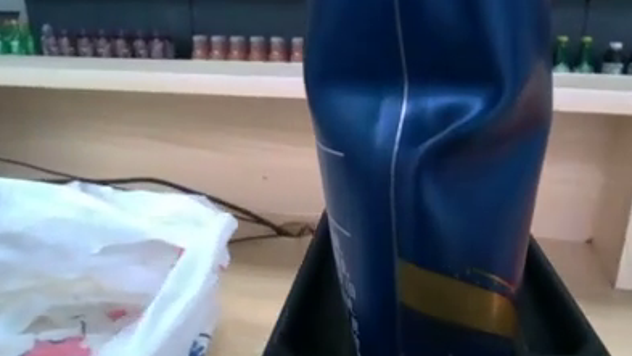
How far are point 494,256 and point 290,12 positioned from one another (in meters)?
1.937

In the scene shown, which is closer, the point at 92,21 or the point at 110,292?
the point at 110,292

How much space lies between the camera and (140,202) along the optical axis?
427 millimetres

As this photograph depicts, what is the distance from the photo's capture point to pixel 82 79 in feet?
1.781

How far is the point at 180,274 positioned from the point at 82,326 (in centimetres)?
16.3

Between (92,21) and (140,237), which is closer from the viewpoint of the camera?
(140,237)

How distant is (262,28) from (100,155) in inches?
54.17

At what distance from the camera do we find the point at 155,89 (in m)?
0.522

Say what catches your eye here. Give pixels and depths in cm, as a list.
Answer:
- tube (426, 139): 5.8 cm

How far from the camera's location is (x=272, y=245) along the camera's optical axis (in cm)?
55.7

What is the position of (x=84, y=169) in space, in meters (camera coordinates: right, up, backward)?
(-0.286, 0.008, -0.699)

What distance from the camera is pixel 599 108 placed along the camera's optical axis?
0.411 meters

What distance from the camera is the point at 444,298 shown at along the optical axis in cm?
6.5

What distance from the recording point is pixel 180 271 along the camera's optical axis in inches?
12.47

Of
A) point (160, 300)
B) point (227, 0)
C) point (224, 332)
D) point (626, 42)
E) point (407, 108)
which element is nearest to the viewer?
point (407, 108)

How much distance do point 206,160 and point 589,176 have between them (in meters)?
0.430

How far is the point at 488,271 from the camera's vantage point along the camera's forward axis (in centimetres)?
6.5

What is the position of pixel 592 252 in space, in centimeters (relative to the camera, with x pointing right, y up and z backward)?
(28.5, -7.6, -51.3)
